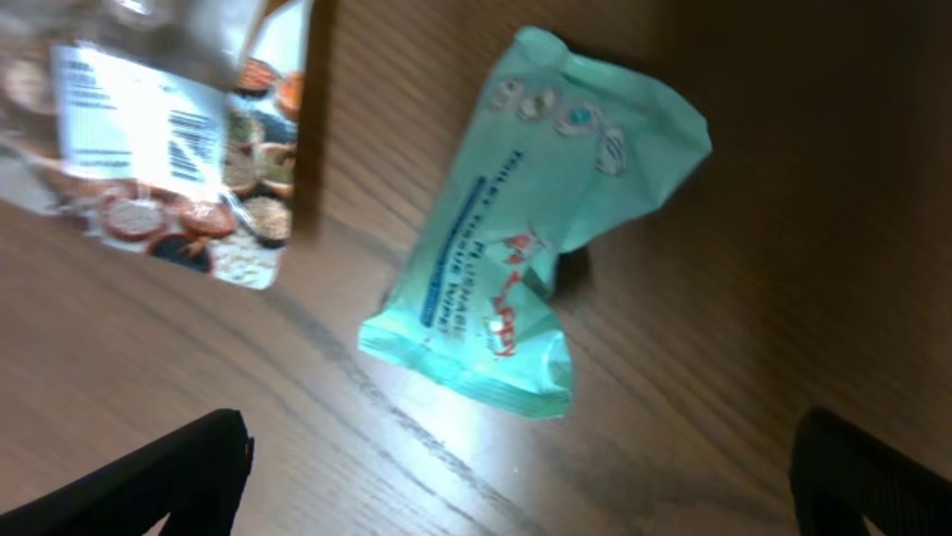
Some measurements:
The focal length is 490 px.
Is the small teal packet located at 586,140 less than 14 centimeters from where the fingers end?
Yes
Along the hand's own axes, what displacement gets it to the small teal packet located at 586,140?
Right by 3.0 centimeters / up by 4.5 centimeters / forward by 6.3 centimeters
